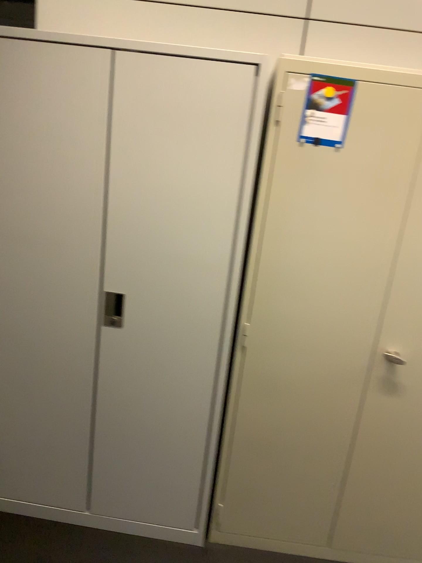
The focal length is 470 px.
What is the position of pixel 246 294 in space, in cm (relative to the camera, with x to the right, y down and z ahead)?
(13, 7, 168)

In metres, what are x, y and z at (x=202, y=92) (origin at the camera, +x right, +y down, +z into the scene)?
(-0.03, -0.58, 1.50)

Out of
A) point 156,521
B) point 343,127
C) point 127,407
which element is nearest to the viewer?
point 343,127

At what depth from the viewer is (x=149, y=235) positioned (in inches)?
64.5

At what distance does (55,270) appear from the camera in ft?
5.62

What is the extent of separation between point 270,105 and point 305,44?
62cm

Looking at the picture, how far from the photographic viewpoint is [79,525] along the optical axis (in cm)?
198

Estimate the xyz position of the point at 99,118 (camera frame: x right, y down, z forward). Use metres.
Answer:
(-0.37, -0.52, 1.55)

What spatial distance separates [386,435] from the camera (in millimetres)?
1777

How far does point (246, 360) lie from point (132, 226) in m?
0.65

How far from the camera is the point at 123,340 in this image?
1.75 m

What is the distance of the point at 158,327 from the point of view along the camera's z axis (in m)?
1.72

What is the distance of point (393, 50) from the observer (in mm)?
1888

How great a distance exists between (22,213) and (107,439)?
0.94m

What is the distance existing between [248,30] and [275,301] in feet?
3.71

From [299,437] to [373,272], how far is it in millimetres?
700

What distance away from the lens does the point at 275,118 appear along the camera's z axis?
4.94ft

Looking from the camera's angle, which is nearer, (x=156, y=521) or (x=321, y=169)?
(x=321, y=169)

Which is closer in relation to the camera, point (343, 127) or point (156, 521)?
point (343, 127)

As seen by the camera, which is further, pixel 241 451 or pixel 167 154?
pixel 241 451

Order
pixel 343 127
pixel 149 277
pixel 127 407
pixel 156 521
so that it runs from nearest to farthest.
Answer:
1. pixel 343 127
2. pixel 149 277
3. pixel 127 407
4. pixel 156 521

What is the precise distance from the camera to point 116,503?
1949mm

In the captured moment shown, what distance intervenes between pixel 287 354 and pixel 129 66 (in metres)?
1.13
